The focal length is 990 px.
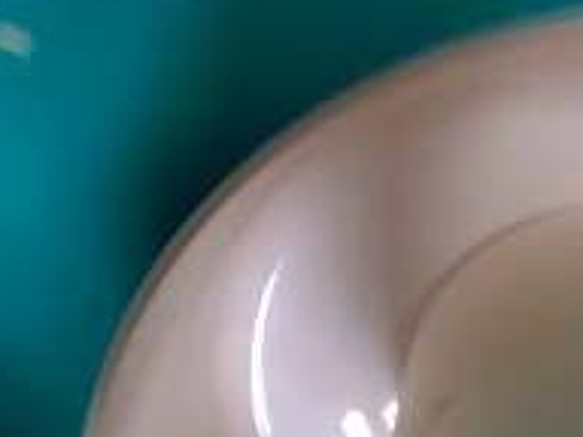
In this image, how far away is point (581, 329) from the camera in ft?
0.332

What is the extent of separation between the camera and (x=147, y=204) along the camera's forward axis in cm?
14.7

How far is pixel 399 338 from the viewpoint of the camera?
0.143 meters

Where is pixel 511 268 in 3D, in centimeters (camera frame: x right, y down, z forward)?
(3.1, 0.7, 13.5)

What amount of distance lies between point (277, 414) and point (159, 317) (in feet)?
0.075

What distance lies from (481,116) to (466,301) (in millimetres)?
26

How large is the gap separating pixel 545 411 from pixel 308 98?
0.068 m

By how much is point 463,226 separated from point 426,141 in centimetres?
1.5

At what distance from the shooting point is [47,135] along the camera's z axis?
0.475ft

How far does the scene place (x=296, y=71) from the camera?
141 mm

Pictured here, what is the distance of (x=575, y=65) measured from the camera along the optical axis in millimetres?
135

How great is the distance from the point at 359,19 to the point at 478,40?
17 millimetres

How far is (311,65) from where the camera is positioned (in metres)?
0.140

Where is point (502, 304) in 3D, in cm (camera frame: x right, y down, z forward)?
(2.7, 1.1, 12.4)

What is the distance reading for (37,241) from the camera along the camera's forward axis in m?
0.149

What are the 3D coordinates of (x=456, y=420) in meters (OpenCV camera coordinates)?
(0.017, 0.020, 0.098)

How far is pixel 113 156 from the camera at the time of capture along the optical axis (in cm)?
14.5
